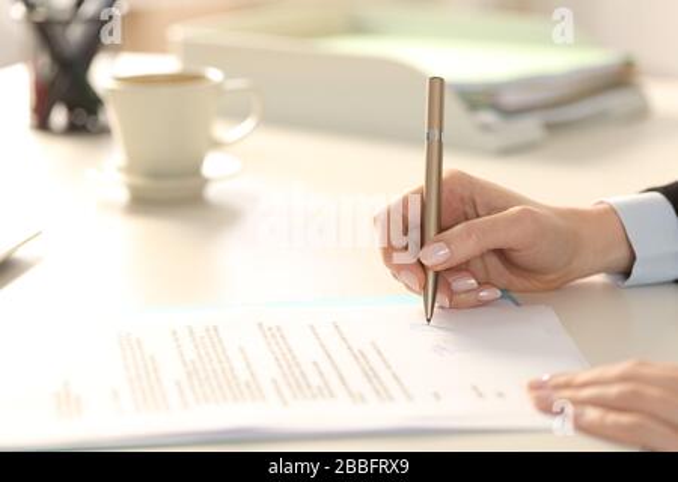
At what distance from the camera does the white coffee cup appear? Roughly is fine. 126 cm.
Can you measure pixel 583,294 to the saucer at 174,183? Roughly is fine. 34 cm.
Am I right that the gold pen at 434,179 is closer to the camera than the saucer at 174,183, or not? Yes.
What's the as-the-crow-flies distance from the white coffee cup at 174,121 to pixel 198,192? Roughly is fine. 5 cm.
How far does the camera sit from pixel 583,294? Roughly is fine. 106 cm.
